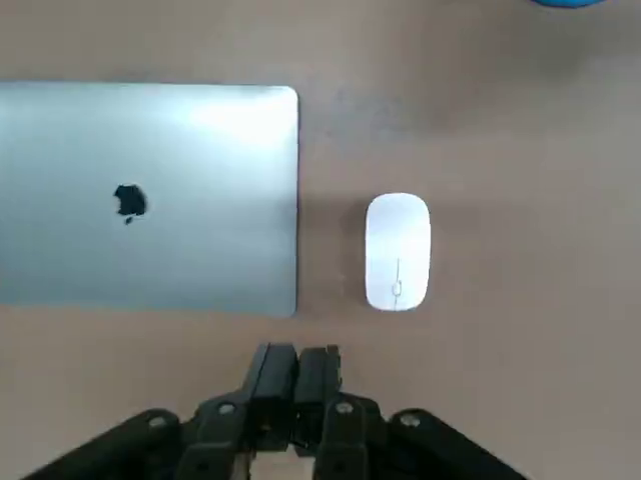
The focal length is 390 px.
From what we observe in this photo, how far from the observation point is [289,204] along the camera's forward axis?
14.00 inches

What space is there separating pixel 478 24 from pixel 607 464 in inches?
18.47

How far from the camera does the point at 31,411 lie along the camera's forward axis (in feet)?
1.383

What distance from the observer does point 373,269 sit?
14.10 inches

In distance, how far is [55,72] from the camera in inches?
13.38

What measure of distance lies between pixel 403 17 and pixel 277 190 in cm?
18.1

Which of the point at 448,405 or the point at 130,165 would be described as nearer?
the point at 130,165

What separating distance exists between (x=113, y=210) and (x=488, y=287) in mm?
365

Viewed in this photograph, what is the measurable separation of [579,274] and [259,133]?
1.080 ft

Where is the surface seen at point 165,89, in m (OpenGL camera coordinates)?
(-0.138, 0.135, -0.336)

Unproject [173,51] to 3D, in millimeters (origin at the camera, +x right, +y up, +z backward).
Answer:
(-130, 167, -333)

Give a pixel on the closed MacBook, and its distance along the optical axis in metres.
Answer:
(150,195), 0.357 metres

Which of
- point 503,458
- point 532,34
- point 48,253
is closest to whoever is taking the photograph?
point 532,34

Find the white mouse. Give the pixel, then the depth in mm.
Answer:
(398, 250), 354 mm

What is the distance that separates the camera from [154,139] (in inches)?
13.60

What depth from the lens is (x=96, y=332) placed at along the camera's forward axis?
0.397 meters

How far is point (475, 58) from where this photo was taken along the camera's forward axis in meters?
0.328

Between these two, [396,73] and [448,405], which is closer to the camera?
[396,73]

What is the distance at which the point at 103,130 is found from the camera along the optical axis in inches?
13.59
